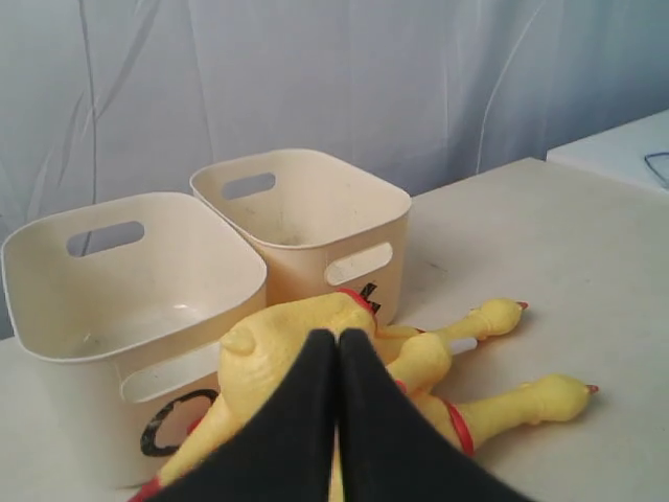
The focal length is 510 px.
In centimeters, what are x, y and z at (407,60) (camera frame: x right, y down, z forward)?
(12.5, -28.3, 87.4)

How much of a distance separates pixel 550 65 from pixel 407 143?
36.5cm

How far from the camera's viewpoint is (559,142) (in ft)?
3.780

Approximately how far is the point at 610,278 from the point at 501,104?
1.593ft

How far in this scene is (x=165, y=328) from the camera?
1.902 feet

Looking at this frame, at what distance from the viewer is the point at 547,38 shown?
101.4cm

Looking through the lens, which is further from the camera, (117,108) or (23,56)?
(117,108)

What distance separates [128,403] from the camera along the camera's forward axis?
1.160 ft

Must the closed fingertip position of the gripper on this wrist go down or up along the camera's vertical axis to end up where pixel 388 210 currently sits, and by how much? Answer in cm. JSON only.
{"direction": "up", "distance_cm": 5.0}

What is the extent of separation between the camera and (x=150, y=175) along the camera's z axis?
2.406 feet

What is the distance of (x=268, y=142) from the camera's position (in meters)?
0.804

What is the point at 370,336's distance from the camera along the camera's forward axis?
384 mm

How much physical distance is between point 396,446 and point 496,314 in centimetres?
49.1

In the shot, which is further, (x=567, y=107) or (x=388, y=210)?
(x=567, y=107)

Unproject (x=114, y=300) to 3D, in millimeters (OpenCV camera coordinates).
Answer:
(-243, 81, 575)

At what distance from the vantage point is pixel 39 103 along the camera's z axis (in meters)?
0.624

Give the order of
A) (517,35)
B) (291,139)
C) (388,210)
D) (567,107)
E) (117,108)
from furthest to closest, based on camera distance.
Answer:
(567,107), (517,35), (291,139), (117,108), (388,210)

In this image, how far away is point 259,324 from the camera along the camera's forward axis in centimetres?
34.7

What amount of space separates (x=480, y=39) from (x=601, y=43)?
1.181ft

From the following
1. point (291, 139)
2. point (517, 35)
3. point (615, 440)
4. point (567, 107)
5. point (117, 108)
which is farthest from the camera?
point (567, 107)

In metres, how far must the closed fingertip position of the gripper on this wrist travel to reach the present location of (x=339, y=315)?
0.262

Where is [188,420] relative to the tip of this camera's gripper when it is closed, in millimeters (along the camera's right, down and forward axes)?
(-111, 114, 271)

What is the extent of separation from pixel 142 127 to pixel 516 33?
27.43 inches

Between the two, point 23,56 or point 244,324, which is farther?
point 23,56

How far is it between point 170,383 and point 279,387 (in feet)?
1.211

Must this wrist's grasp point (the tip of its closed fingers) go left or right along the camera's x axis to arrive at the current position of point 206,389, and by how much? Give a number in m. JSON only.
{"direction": "left", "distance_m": 0.097}

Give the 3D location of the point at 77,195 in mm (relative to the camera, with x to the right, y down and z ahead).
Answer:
(-341, -43, 692)
